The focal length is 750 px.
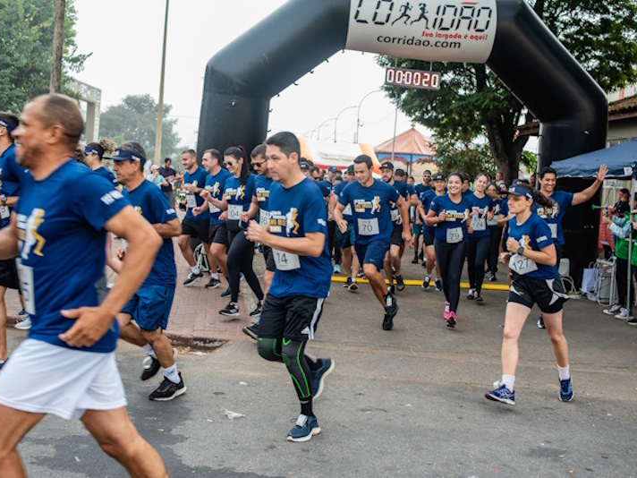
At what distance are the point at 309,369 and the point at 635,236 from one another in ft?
23.0

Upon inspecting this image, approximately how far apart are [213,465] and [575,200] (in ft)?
23.5

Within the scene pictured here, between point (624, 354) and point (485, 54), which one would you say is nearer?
point (624, 354)

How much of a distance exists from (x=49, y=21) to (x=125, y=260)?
140 feet

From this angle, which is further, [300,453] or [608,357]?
[608,357]

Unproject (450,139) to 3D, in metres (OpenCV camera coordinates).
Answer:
(5.14, -3.89, 29.37)

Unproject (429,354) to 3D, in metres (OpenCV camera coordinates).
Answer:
(1.21, 1.25, 8.16)

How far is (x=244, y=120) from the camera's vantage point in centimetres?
1230

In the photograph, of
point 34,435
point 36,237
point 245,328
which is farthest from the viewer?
point 245,328

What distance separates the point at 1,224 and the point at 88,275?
448cm

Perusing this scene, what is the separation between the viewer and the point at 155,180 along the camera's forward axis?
883 inches

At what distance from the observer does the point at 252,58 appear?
39.2ft

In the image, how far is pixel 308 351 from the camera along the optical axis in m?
7.88

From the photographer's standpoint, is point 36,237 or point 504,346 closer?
point 36,237

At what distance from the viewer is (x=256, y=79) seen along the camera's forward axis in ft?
39.8

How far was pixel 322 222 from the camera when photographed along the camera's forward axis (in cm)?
507

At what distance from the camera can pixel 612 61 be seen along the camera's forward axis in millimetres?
19108

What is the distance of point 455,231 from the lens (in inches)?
384

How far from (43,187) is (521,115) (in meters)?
19.8

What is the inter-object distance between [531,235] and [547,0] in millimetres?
14431

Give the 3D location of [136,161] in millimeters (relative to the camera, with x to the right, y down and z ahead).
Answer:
(-1363, -579, 5610)

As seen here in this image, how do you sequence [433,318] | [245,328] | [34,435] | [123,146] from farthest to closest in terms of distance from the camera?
[433,318] > [245,328] > [123,146] > [34,435]

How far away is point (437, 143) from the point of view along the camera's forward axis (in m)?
31.7
